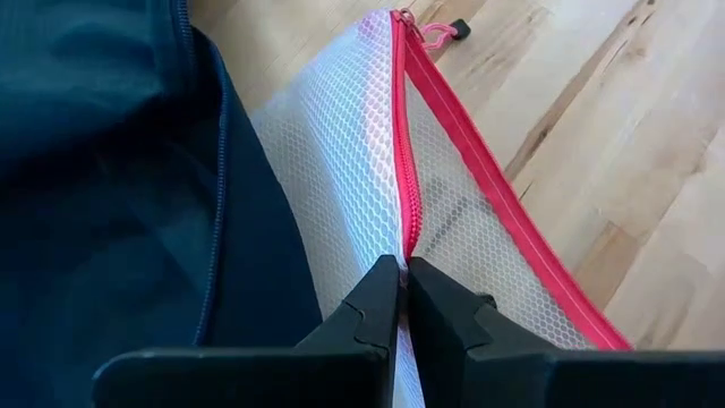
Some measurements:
farther one between the point at (631,115) and the point at (274,218): the point at (631,115)
the point at (493,329) observed depth: 63 millimeters
the point at (239,156)/the point at (637,315) closer to camera: the point at (239,156)
the point at (527,95) depth value: 246 millimeters
Euclidean the point at (493,329)–the point at (637,315): 228 millimeters
the point at (554,87) distance from lens: 247 millimeters
